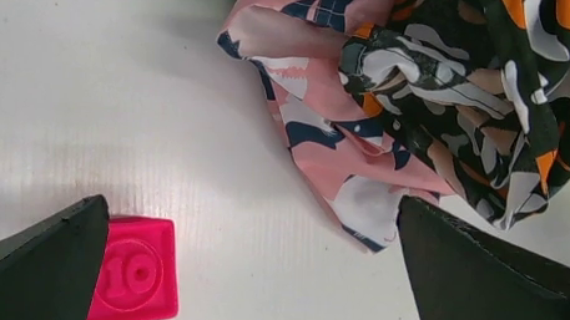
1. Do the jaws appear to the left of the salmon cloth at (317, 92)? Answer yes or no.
yes
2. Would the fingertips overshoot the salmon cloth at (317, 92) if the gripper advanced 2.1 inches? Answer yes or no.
no
